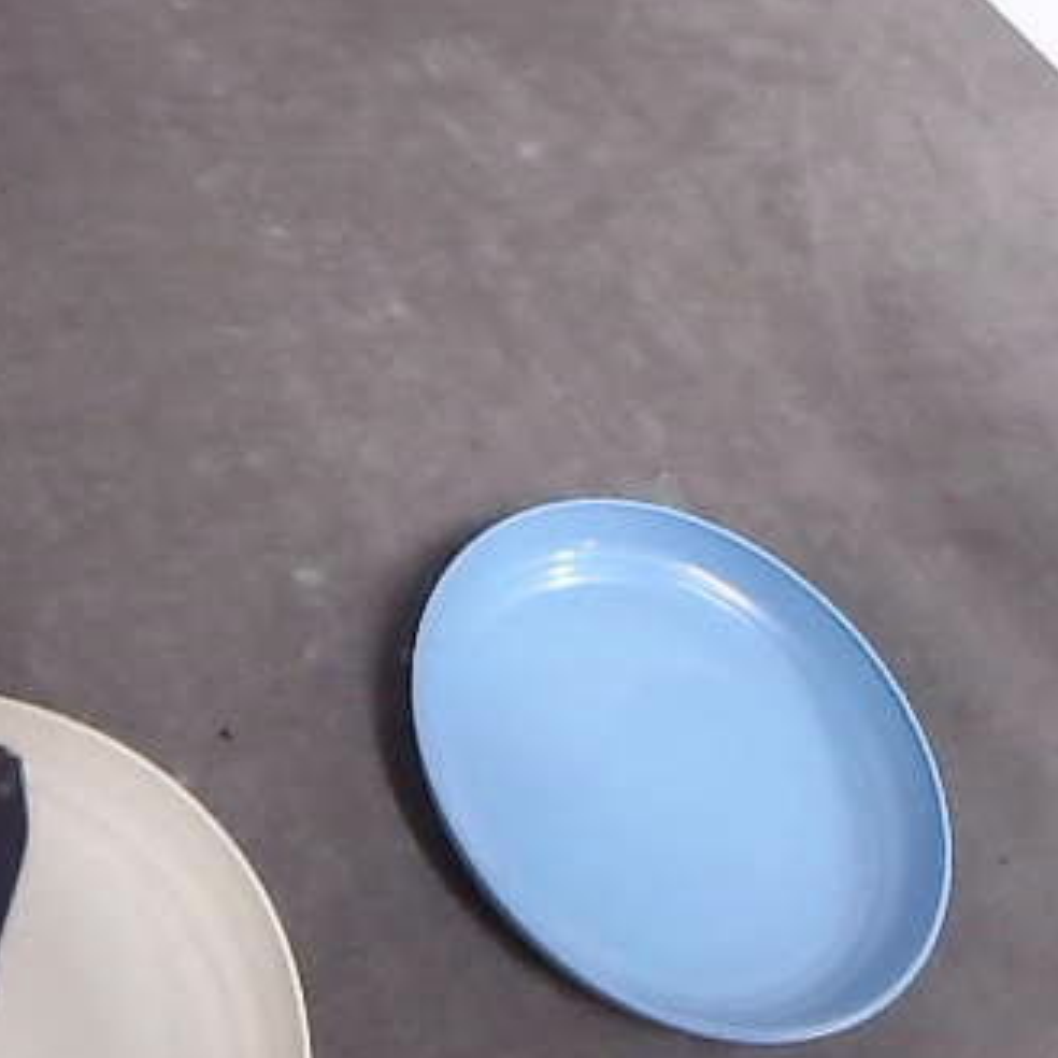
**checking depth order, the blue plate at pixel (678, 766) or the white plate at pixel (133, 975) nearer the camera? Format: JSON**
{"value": "white plate"}

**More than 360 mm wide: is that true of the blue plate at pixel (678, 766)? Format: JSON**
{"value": false}

